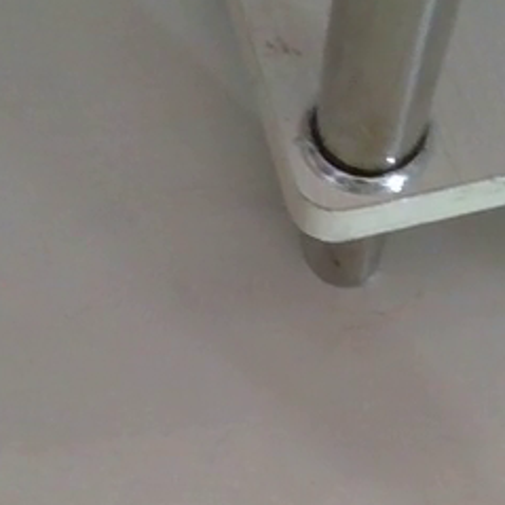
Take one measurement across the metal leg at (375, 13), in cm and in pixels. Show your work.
Actual span ≈ 2.4 cm
Edges: (329, 6), (452, 26)
Span in pixels = √((452 - 329)² + (26 - 6)²) = 125 px
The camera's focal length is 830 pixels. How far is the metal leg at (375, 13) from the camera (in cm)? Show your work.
Distance = focal length · actual span / span in pixels = 830 · 2.4 / 125 = 15.9 cm
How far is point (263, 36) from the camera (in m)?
0.202
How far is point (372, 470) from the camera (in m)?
0.235
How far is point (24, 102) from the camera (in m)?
0.272
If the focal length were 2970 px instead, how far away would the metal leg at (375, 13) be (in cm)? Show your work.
Distance = focal length · actual span / span in pixels = 2970 · 2.4 / 125 = 57.0 cm
